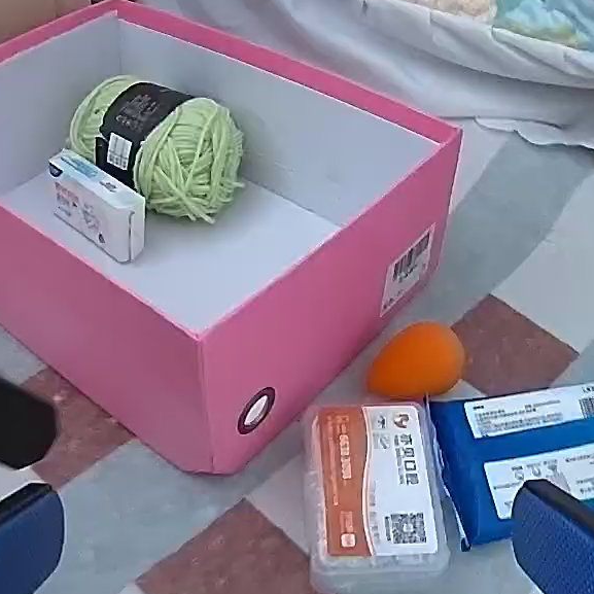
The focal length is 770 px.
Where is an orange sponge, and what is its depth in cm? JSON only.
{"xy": [420, 364], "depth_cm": 38.7}
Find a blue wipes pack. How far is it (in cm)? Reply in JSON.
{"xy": [591, 439], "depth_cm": 36.5}
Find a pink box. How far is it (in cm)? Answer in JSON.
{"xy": [208, 341], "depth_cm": 28.7}
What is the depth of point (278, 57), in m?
0.448
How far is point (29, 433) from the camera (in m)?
0.173
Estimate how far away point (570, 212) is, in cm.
48.9
